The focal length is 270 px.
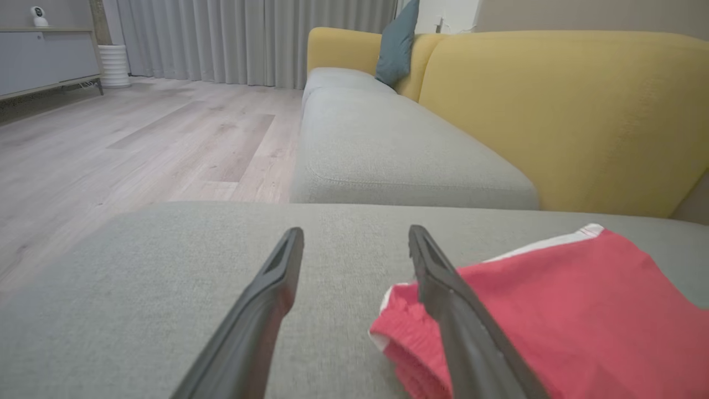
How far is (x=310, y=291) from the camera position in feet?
0.754

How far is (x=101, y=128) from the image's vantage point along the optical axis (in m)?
1.533

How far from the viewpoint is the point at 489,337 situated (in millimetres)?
60

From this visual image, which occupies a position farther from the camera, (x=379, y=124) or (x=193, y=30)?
(x=193, y=30)

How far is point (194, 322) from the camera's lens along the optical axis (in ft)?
0.646

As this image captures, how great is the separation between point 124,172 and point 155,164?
125 millimetres

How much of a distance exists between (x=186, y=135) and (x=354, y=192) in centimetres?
149.2

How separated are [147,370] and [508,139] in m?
0.899

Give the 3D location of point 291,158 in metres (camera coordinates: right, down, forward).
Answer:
(-0.341, -0.283, 1.453)

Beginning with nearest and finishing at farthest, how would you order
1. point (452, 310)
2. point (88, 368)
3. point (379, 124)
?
point (452, 310) → point (88, 368) → point (379, 124)

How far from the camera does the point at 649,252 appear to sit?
0.332 m

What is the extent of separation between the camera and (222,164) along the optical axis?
1.301 m

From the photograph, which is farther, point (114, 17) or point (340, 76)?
point (114, 17)

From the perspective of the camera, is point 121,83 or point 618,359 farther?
point 121,83

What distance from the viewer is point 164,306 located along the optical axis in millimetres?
207

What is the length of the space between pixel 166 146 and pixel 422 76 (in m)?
1.420

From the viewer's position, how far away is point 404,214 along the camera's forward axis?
0.372m

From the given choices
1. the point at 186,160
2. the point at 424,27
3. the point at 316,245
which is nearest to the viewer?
the point at 316,245

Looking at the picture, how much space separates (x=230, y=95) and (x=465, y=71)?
7.971 ft

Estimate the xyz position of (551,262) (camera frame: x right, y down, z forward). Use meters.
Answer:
(0.184, 0.048, 0.248)

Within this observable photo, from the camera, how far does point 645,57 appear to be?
1.525 ft

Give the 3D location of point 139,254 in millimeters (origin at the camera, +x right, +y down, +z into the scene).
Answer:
(-209, 42, 257)

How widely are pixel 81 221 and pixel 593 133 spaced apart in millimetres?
1417
